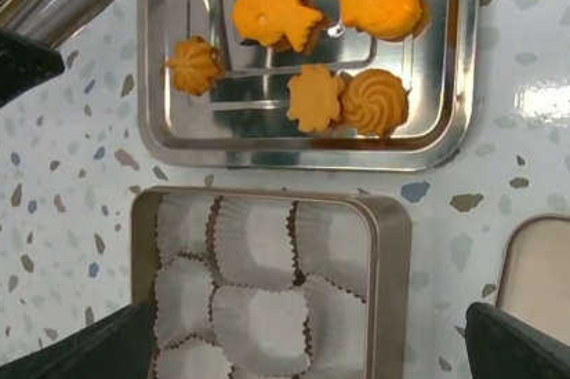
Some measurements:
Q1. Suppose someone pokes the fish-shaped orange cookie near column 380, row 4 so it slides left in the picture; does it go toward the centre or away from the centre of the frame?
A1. toward the centre

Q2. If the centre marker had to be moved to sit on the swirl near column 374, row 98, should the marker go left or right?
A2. right

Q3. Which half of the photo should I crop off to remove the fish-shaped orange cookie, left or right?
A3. right

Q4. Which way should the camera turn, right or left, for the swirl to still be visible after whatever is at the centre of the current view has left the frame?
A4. right

